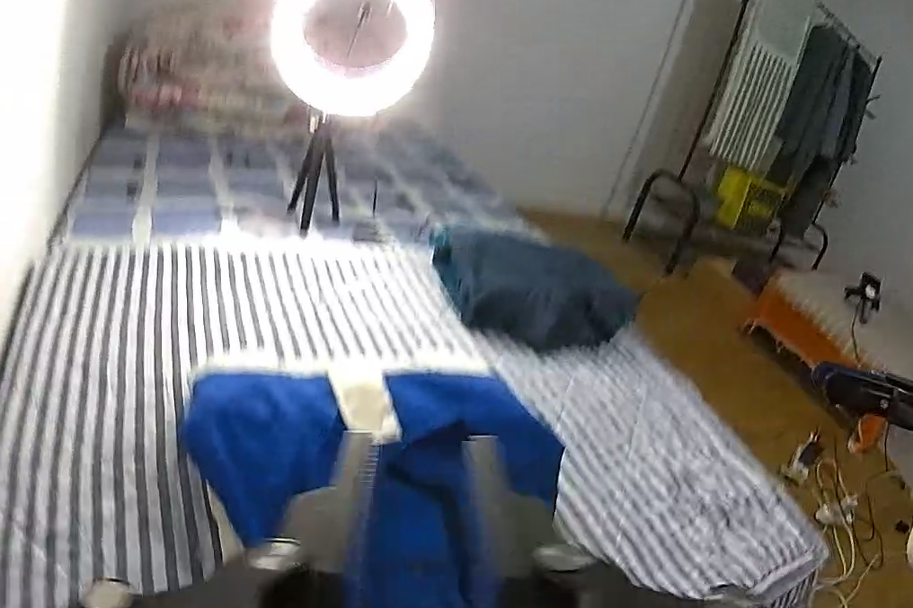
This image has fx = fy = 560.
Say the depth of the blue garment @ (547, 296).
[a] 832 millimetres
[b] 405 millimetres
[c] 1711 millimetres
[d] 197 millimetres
[a]
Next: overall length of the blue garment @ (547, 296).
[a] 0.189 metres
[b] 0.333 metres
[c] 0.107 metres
[b]
